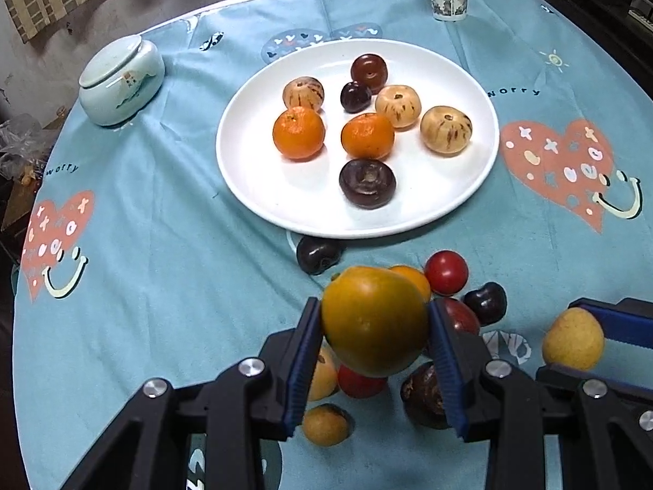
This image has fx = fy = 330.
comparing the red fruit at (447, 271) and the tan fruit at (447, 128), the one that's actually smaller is the red fruit.
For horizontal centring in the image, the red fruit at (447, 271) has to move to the left.
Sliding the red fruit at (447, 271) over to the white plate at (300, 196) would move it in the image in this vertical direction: up.
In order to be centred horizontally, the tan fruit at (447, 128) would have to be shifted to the left.
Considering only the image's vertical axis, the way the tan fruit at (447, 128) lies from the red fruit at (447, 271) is up.
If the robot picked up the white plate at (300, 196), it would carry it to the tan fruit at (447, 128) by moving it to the right in the frame.
